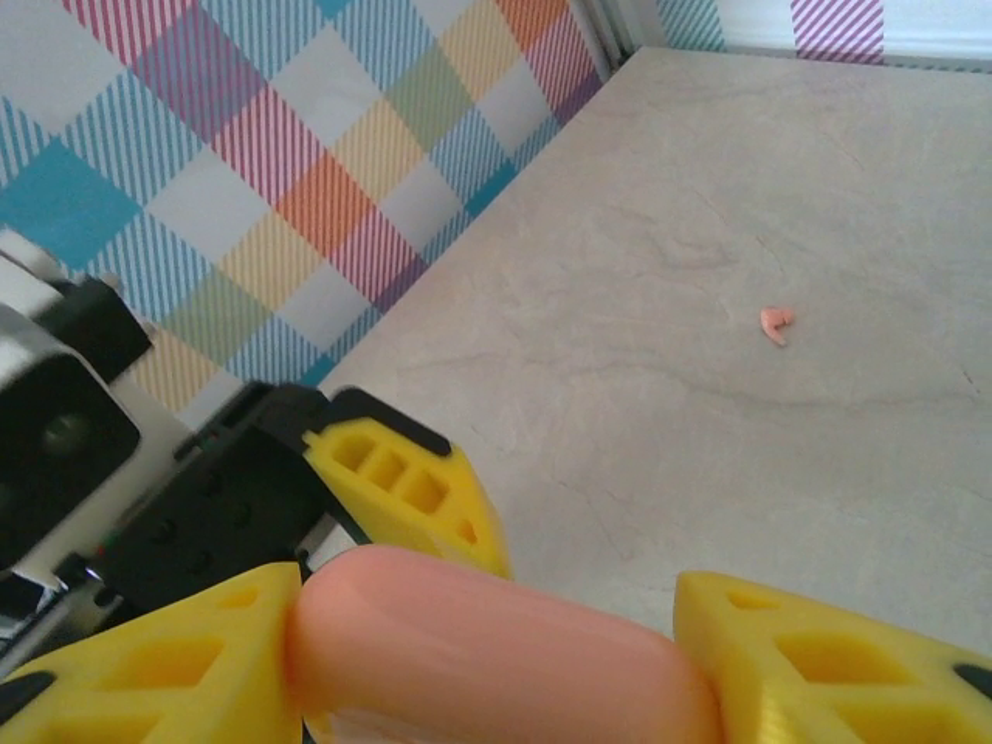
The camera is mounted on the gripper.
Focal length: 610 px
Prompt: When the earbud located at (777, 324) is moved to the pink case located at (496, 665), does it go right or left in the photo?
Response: Left

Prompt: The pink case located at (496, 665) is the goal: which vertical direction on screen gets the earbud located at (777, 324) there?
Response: Down

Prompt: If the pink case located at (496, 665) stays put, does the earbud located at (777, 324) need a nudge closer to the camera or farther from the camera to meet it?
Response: Closer

